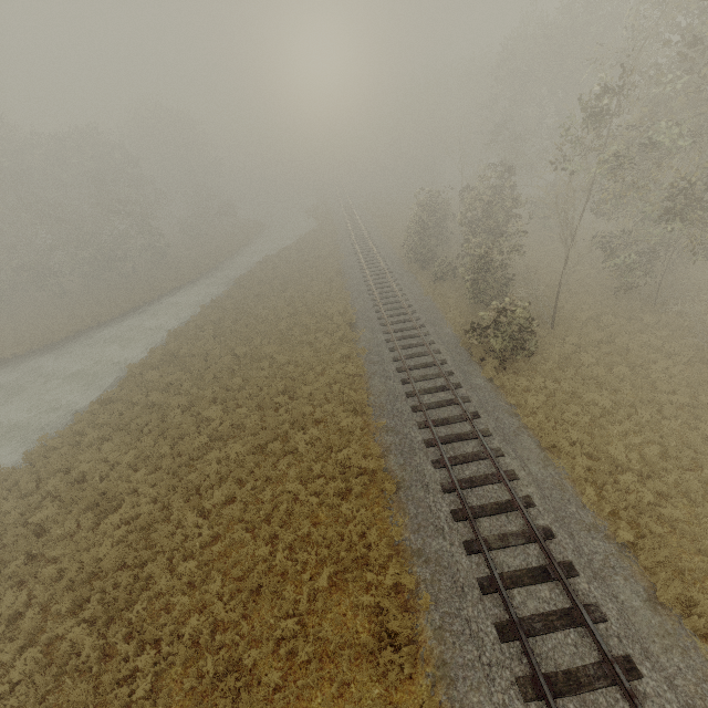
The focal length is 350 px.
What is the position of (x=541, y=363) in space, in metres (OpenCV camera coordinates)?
(9.20, 0.46, 17.36)

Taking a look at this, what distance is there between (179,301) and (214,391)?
18014mm

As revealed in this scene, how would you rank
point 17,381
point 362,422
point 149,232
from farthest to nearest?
point 149,232, point 17,381, point 362,422

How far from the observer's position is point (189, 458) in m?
15.2

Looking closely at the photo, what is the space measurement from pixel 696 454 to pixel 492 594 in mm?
9218

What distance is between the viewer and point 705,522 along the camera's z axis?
10203mm

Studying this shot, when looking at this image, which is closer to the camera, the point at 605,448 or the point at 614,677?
the point at 614,677

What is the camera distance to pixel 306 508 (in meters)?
12.0

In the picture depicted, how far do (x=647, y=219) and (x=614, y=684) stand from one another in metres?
22.2

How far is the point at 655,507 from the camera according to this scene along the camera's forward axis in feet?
35.3

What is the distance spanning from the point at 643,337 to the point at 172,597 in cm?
2203

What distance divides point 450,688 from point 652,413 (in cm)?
1201

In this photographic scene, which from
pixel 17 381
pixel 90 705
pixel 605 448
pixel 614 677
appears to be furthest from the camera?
pixel 17 381

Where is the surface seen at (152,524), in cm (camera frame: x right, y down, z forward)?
(-715, 605, 1253)

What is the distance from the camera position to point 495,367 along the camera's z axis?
57.4 ft

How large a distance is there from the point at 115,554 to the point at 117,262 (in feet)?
114

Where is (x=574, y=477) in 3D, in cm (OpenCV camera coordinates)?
(726, 406, 1165)

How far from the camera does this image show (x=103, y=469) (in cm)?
1486

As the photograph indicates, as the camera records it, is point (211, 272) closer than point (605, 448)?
No

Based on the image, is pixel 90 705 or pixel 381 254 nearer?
pixel 90 705

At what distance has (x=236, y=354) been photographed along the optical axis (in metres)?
22.6
